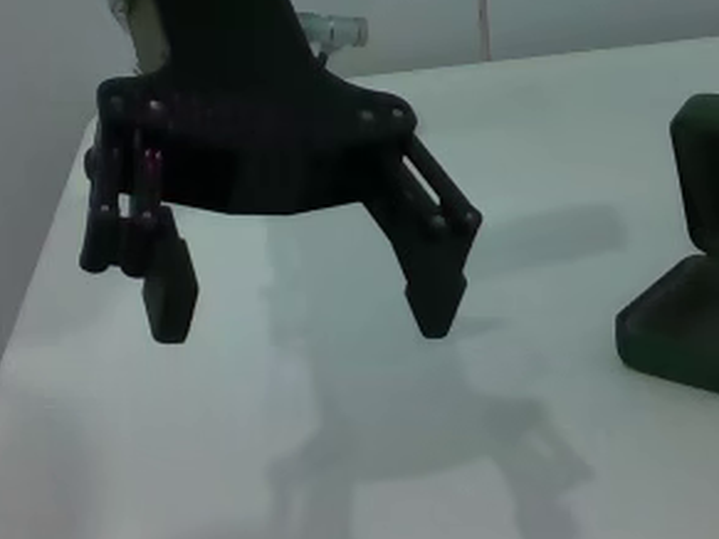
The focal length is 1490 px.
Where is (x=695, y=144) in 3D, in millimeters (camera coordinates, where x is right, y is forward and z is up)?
(119, 523, 44)

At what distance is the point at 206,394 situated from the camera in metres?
0.519

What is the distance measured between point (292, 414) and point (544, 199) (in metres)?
0.182

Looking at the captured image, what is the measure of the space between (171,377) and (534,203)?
0.600ft

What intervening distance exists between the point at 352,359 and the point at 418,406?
4.0 centimetres

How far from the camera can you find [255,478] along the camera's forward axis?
1.551 ft

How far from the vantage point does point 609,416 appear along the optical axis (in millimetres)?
488

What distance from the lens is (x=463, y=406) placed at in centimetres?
49.9

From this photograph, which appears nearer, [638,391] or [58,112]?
[638,391]

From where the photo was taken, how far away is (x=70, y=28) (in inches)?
29.98

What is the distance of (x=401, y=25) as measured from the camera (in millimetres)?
782

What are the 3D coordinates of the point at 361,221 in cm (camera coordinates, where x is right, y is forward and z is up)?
(0.1, 62.7, 2.0)

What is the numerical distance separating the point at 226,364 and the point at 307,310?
4.4cm

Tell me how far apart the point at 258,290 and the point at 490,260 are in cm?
9.1

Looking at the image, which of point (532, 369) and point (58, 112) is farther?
point (58, 112)

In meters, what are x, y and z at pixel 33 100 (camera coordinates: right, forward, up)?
(-0.168, 0.778, 0.088)

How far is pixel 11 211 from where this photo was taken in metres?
0.807

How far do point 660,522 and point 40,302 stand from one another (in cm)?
26.3

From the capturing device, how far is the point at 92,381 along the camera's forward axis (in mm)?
531

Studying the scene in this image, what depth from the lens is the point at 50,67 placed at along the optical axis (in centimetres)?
77.1
